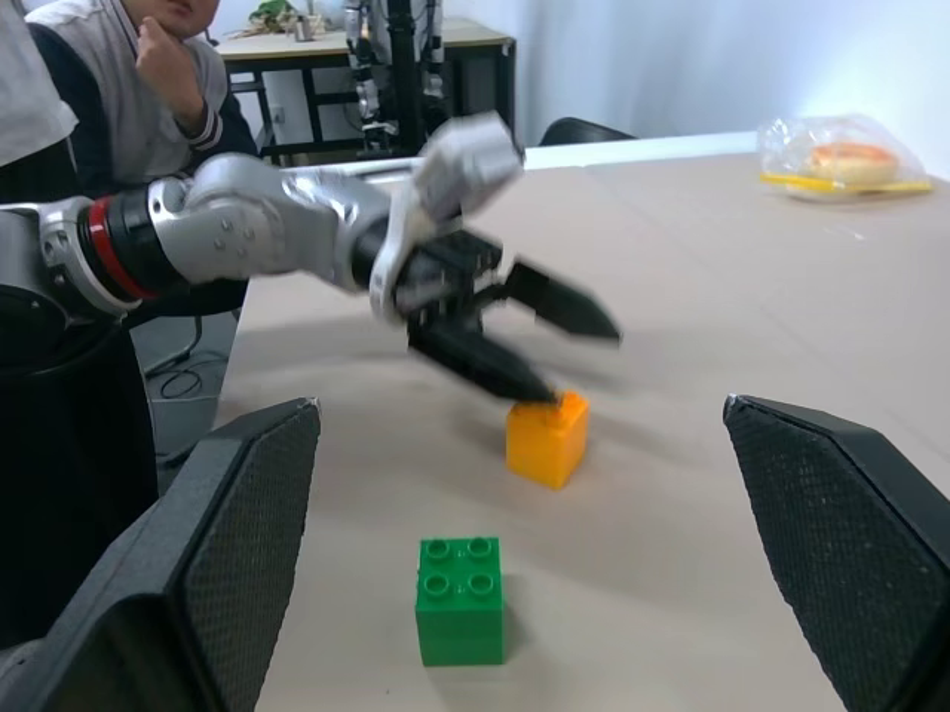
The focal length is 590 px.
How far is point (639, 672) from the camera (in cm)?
21.2
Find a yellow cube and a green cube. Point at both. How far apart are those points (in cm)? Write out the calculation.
Yellow cube: pixel (545, 448), depth: about 28.0 cm
Green cube: pixel (460, 597), depth: about 20.3 cm
Gap in the image plane: about 5.6 cm
Depth gap = 28.0 - 20.3 = 7.7 cm
Straight-line distance = sqrt(gap in the image plane^2 + depth gap^2) = sqrt(5.6^2 + 7.7^2) = 9.5 cm
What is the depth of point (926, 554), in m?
0.061
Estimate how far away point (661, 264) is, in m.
0.504
